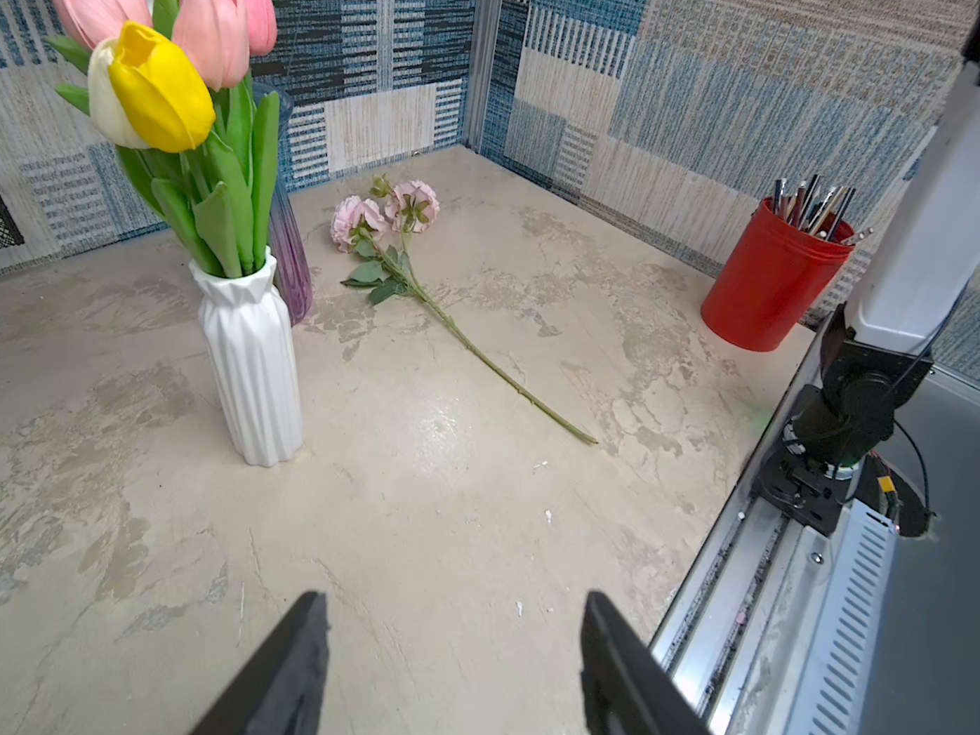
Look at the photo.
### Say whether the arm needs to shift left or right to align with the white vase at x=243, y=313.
The lateral correction needed for the white vase at x=243, y=313 is to the left.

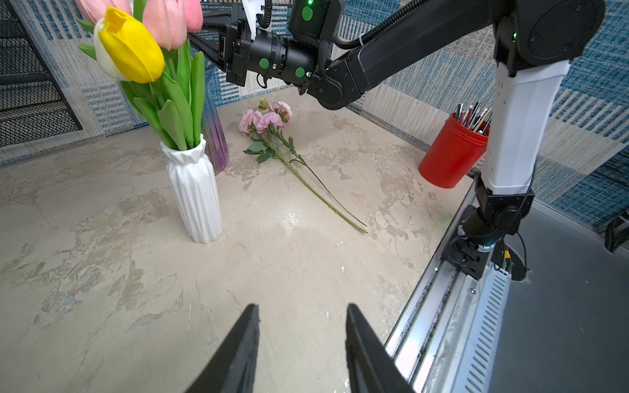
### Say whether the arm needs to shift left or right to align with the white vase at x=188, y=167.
The lateral correction needed for the white vase at x=188, y=167 is to the left.

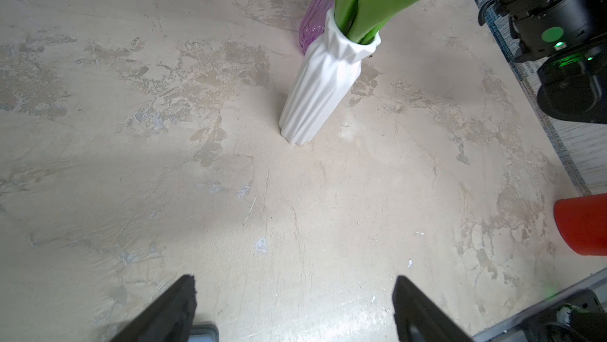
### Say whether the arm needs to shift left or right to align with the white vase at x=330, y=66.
The lateral correction needed for the white vase at x=330, y=66 is to the right.

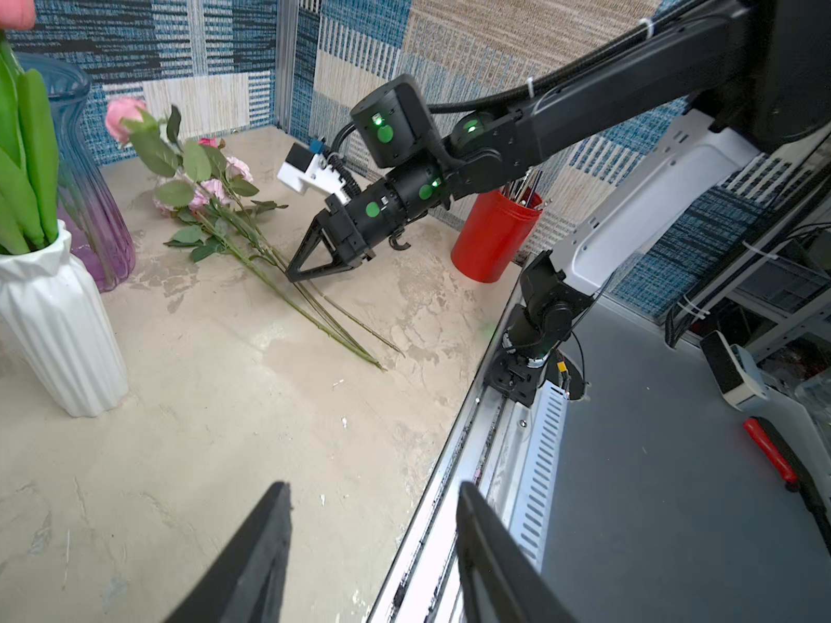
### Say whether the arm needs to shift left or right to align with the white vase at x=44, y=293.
The lateral correction needed for the white vase at x=44, y=293 is to the left.

